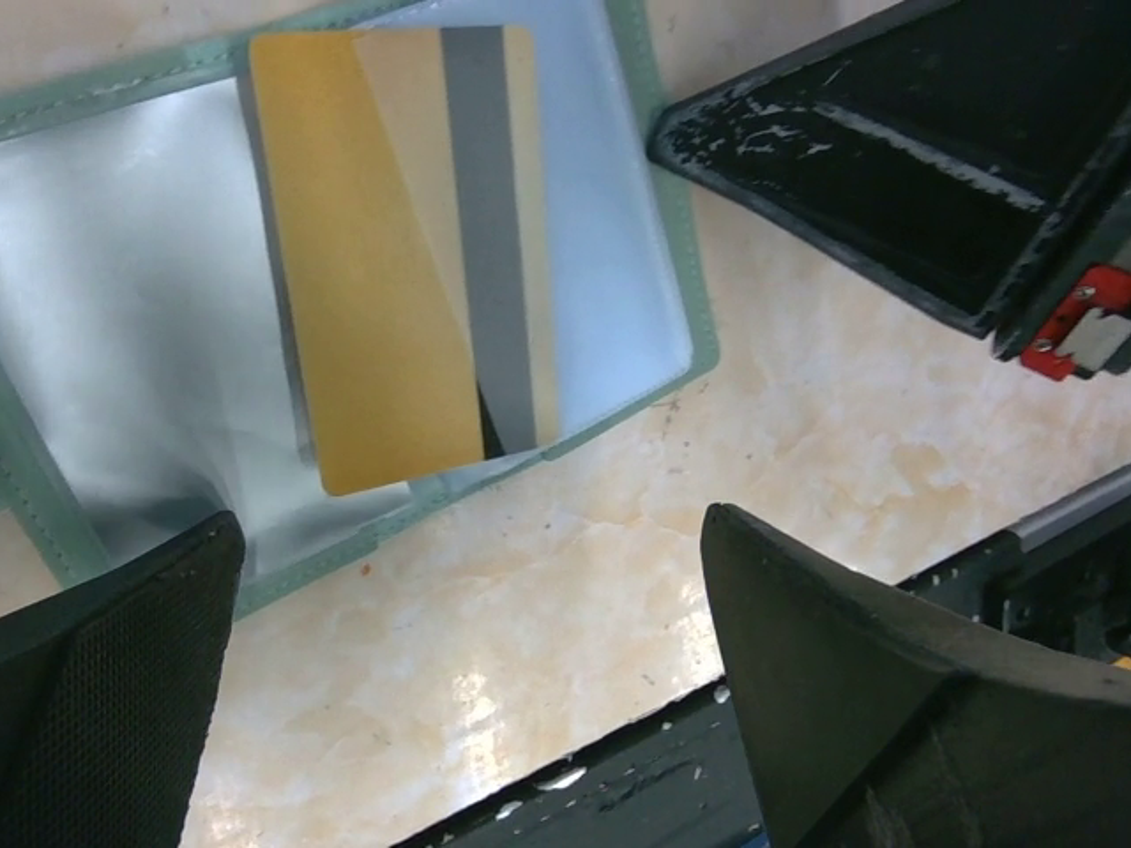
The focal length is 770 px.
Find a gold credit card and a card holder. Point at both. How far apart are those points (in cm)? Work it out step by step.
Gold credit card: pixel (398, 110), depth ≈ 14.2 cm
Card holder: pixel (48, 212), depth ≈ 13.0 cm
Offset across the image ≈ 6.3 cm
Depth offset = 14.2 − 13.0 = 1.2 cm
Distance = √(offset across the image² + depth offset²) = √(6.3² + 1.2²) = 6.4 cm
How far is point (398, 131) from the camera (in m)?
0.143
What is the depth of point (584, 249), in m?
0.180
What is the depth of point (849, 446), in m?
0.239
